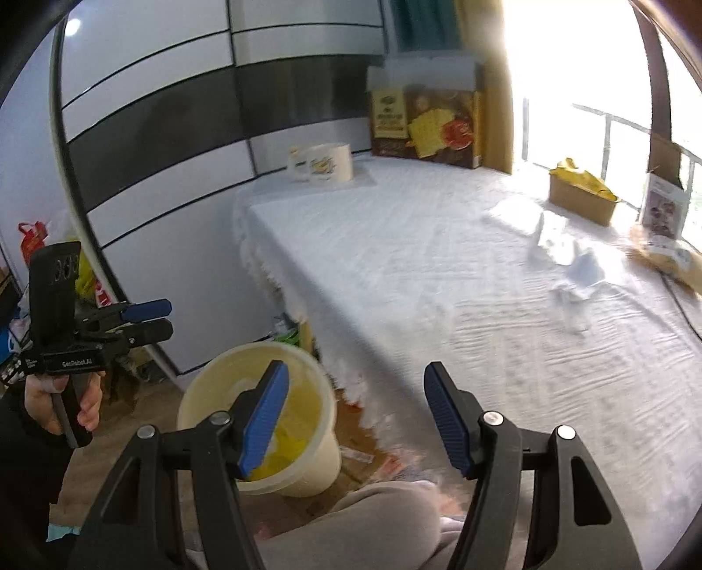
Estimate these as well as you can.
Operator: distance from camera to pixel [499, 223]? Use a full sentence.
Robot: Pixel [499, 223] sits 33.6 cm from the camera.
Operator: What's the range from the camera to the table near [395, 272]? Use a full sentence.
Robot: The camera is separated from the table near [395, 272] by 26.6 cm.
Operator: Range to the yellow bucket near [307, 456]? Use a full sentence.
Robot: The camera sees the yellow bucket near [307, 456] at a depth of 25.1 cm.
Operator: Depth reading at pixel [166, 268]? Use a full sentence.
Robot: From the lens, pixel [166, 268] is about 69.0 cm away.
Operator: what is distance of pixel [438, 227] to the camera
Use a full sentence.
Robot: Pixel [438, 227] appears at a camera distance of 33.7 cm.
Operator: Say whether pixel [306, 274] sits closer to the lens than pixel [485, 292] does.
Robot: no
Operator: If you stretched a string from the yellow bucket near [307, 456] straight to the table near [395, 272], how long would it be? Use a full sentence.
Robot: The vector from the yellow bucket near [307, 456] to the table near [395, 272] has a length of 21.9 cm.
